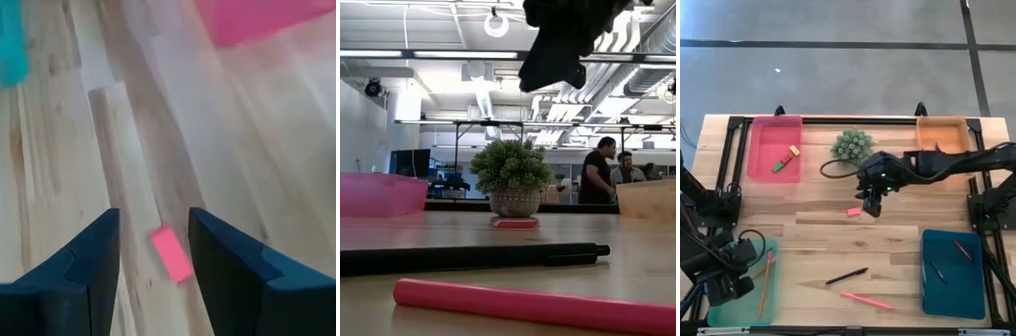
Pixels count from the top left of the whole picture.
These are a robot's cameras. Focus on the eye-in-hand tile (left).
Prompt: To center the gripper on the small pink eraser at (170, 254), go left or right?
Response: right

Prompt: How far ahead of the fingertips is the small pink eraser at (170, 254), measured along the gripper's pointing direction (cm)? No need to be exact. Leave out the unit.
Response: 13

